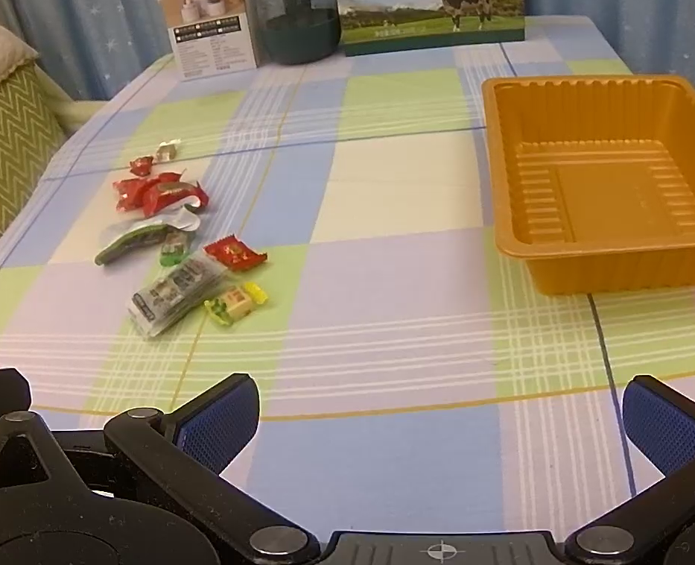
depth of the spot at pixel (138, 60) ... 138.6 cm
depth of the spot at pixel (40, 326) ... 46.2 cm
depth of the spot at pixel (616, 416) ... 30.0 cm
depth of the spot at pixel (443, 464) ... 30.6 cm
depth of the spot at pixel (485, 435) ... 31.4 cm
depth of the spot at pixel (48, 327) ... 46.0 cm
